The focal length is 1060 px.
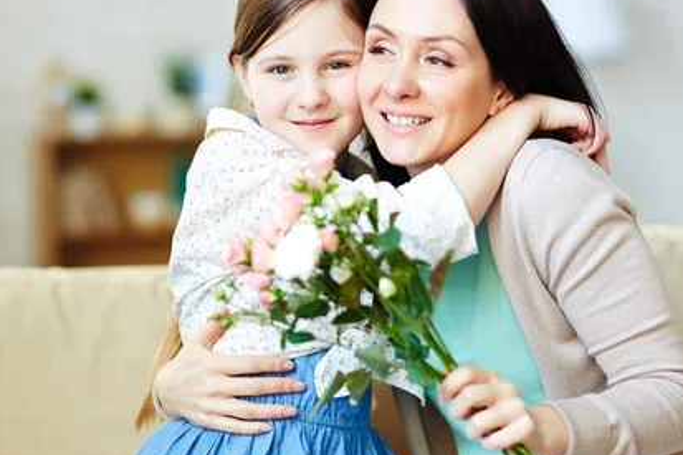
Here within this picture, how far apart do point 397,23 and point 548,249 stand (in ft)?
1.29

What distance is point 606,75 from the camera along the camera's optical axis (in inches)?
232

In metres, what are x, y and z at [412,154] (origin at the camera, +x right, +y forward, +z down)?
(0.10, 1.52, -0.10)

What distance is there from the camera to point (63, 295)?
2053 millimetres

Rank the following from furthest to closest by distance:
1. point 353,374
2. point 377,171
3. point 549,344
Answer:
point 377,171
point 549,344
point 353,374

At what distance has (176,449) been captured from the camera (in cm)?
150

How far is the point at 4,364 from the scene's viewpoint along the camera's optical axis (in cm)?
197

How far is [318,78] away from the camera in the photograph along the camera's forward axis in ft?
5.32

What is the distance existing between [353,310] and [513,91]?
611 millimetres

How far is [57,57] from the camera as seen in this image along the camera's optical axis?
6.00m

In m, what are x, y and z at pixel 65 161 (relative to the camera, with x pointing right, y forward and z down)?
(-1.50, 5.83, -0.36)

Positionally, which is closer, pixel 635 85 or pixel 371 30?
pixel 371 30

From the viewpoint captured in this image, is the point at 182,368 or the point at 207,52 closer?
the point at 182,368

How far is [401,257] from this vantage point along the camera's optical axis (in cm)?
107

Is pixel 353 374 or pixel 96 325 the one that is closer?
pixel 353 374

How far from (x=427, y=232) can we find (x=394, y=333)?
0.89ft

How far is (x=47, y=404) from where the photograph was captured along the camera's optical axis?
1.96 metres

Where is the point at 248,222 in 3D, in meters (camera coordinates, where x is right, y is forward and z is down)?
(-0.13, 1.49, -0.01)

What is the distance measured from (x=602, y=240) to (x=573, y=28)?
14.2 ft

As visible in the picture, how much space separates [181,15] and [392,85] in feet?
15.4

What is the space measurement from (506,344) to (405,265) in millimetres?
485

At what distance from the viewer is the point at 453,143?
5.04 ft

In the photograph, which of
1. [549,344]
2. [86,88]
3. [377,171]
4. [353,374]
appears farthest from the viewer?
[86,88]
